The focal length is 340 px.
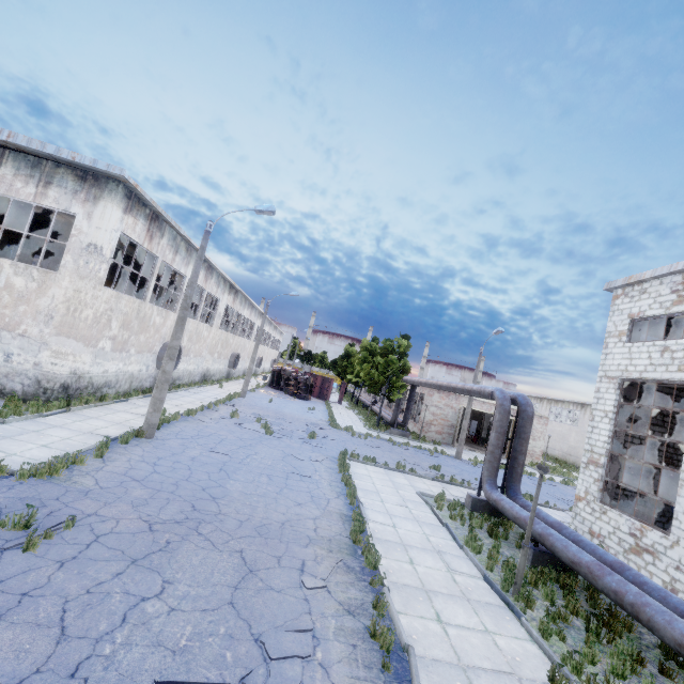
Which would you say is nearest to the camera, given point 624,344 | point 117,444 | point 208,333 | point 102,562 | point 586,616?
point 102,562

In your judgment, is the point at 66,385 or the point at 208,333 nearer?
the point at 66,385

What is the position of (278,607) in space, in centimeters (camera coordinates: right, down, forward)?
(-113, 474, 610)

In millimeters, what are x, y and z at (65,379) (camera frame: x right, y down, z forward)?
(-11606, 1594, 14367)

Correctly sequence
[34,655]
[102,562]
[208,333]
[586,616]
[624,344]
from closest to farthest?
[34,655], [102,562], [586,616], [624,344], [208,333]

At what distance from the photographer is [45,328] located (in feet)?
45.8

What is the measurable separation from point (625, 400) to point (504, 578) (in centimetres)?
1041

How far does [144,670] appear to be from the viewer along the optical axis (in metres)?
4.40

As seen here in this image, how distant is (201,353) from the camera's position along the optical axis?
98.3 ft

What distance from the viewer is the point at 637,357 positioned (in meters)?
13.6

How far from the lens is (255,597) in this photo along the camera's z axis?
619 cm

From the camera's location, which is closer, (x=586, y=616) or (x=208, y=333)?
(x=586, y=616)

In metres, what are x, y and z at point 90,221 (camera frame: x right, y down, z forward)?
(-10.58, -5.06, 14.38)

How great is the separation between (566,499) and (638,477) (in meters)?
8.14

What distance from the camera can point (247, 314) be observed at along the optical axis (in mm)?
43031

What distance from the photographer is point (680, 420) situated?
49.8 ft

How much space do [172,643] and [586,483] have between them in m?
16.1

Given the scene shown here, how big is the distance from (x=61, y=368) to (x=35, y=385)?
1138mm

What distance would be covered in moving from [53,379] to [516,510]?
1830 cm

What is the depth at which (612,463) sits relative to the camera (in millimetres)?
14391

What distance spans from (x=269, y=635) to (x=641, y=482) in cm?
1708

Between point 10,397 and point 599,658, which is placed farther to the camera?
point 10,397

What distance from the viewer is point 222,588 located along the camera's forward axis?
6.22 m
